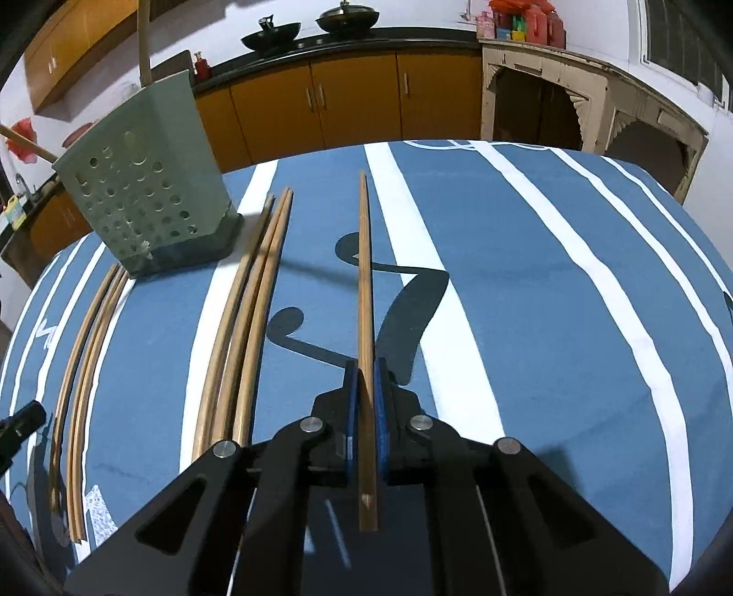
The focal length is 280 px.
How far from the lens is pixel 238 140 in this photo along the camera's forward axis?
3.693ft

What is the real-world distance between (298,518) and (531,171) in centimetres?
34.1

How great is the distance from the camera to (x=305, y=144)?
1212 mm

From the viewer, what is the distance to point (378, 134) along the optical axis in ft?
3.982

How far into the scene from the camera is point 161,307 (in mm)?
175

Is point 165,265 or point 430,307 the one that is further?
point 165,265

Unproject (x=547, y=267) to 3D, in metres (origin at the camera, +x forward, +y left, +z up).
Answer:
(0.163, -0.122, 0.020)

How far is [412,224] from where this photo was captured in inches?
7.90

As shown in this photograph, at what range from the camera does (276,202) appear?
0.243m

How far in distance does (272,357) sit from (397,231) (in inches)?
4.70

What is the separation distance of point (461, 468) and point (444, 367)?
0.073 metres

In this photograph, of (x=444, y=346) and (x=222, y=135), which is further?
(x=222, y=135)

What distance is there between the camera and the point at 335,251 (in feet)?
0.621

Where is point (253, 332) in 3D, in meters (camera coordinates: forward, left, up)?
(0.149, 0.063, -0.019)

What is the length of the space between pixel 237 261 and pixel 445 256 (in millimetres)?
150

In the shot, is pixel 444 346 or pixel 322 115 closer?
pixel 444 346

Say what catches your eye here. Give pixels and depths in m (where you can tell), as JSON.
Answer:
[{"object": "single chopstick", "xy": [365, 274], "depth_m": 0.167}, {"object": "beige cupboard", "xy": [572, 91]}]

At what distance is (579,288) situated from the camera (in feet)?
0.489
